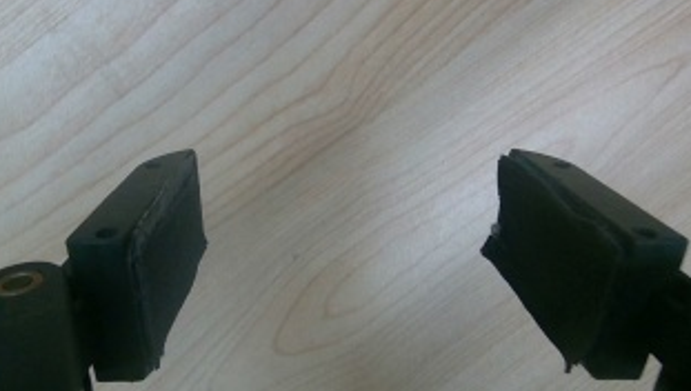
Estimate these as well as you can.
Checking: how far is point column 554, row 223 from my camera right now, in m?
I'd estimate 0.090 m.
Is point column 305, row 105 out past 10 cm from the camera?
Yes
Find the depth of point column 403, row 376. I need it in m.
It's about 0.172 m away.
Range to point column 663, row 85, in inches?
6.8 in, roughly.
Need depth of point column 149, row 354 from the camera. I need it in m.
Looks like 0.077 m.
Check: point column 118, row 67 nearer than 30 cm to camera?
Yes
